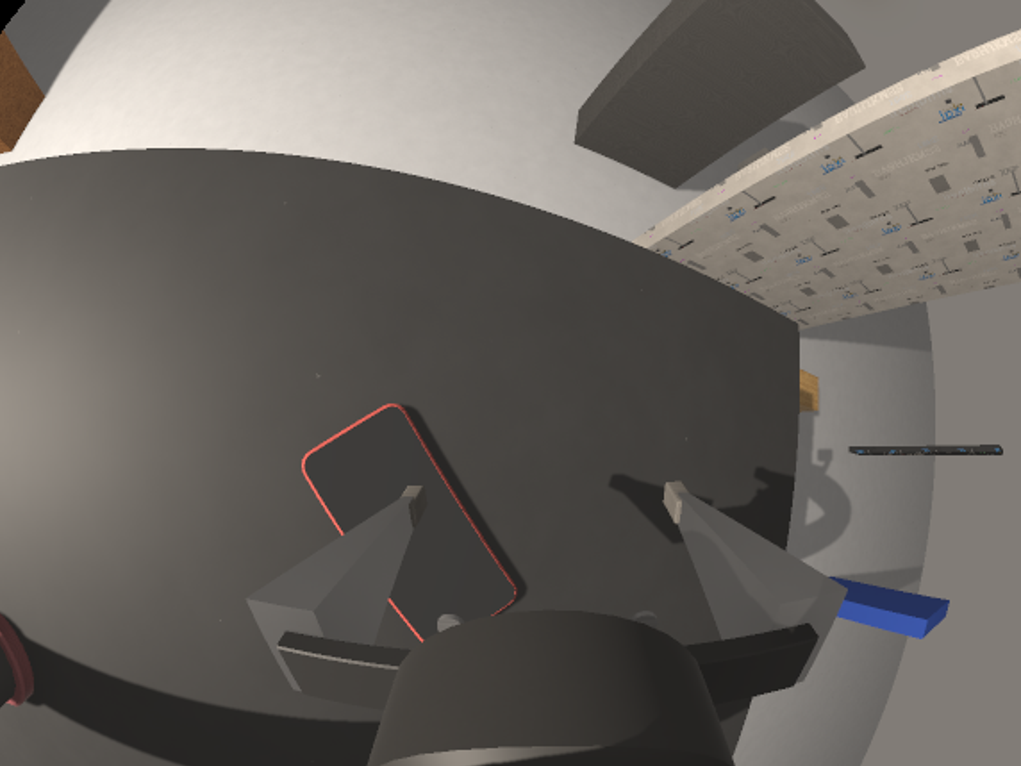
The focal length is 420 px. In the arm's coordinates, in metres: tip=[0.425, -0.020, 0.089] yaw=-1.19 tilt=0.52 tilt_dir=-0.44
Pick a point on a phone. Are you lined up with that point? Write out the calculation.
Phone: at (443, 536)
Spot straight below the gripper: (472, 473)
Gap right in the picture ≈ -0.024 m
Gap up in the picture ≈ -0.040 m
Picture right, in the arm's axes = (cos(yaw), sin(yaw)) = (cos(-1.19), sin(-1.19)) = (0.372, -0.928)
Picture up, in the arm's axes = (-sin(yaw), cos(yaw)) = (0.928, 0.372)
Move = gap right * picture right + gap up * picture up = -0.024 * (0.372, -0.928) + (-0.040) * (0.928, 0.372) = (-0.046, 0.007) m
New position = tip + move = (0.425, -0.020) + (-0.046, 0.007) = (0.379, -0.013) m
Distance to move = sqrt((-0.046)^2 + 0.007^2) = 0.047 m
Lined up (within 0.02 m)? 0.047 >= 0.02, so no
